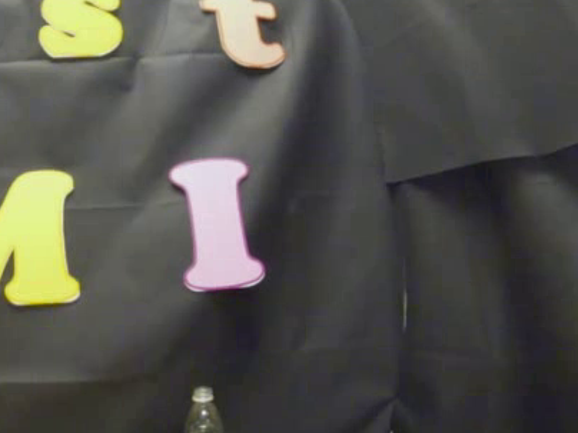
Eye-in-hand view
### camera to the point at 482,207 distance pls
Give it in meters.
It's about 0.94 m away.

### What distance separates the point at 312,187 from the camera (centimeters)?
Close to 108 cm.

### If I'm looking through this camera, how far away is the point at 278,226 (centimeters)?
Maybe 103 cm.

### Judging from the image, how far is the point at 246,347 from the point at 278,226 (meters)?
About 0.31 m.

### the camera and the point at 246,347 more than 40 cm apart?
yes

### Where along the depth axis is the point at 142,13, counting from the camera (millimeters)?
It's roughly 1034 mm from the lens.

